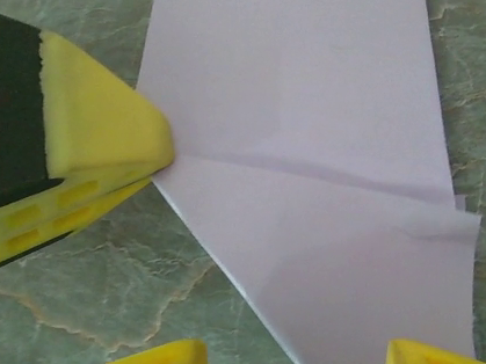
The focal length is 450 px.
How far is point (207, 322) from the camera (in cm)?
16.2
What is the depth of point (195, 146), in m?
0.181
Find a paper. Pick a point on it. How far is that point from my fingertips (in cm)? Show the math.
Where the fingertips would meet: pixel (297, 361), depth: about 9.3 cm
Paper: pixel (289, 70), depth: about 17.9 cm
Forward = object depth - fingertip depth = 17.9 - 9.3 = 8.6 cm
Right of the fingertips: about -0.3 cm
Down from the fingertips: about -8.3 cm
Total distance = sqrt(forward^2 + right^2 + down^2) = sqrt(8.6^2 + (-0.3)^2 + (-8.3)^2) = 12.0 cm
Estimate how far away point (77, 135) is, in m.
0.101
